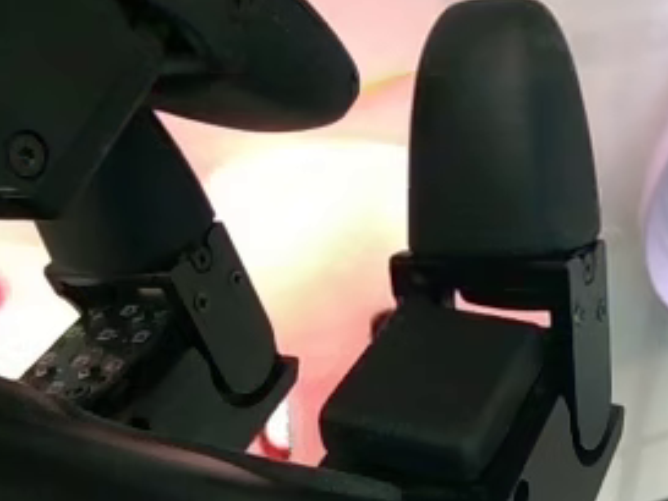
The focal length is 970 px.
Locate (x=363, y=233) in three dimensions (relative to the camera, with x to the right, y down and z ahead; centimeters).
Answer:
(1.1, -0.6, 33.0)

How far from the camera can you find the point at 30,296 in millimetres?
314

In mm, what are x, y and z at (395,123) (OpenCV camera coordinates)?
(19, -38, 297)

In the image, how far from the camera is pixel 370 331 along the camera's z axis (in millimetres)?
371

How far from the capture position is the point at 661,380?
45.1 cm

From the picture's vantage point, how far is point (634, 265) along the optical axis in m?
0.376

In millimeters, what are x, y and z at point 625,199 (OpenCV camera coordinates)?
(107, -19, 346)

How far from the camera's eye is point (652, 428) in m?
0.488

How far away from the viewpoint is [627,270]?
0.378 m

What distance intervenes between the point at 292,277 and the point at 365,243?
1.10 inches

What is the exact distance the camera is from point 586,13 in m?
0.282

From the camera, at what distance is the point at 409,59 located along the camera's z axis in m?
0.281

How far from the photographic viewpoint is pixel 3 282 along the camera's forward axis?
0.308 meters

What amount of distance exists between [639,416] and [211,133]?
11.54 inches
